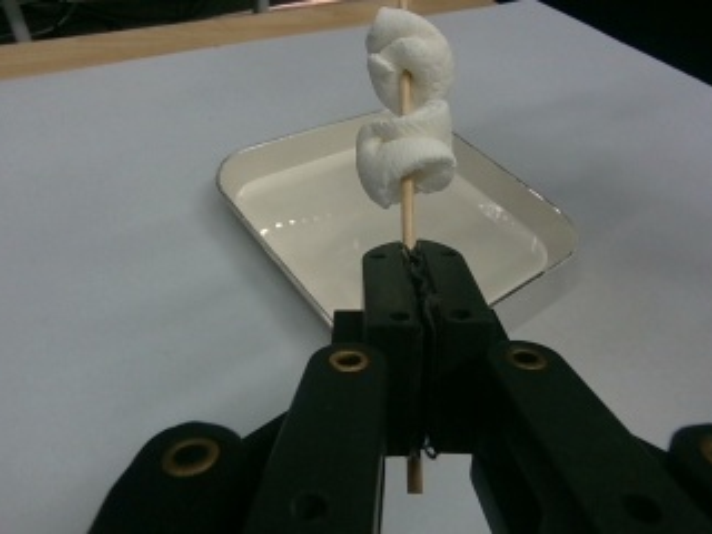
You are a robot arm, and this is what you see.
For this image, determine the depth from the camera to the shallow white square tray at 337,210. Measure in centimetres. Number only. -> 26.6
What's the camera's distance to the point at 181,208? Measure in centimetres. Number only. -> 25.7
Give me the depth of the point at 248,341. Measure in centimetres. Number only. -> 20.6
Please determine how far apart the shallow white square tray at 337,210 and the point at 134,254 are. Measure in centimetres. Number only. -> 10.5
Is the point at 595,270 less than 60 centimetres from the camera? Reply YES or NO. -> YES
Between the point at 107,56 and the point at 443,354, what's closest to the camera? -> point at 443,354
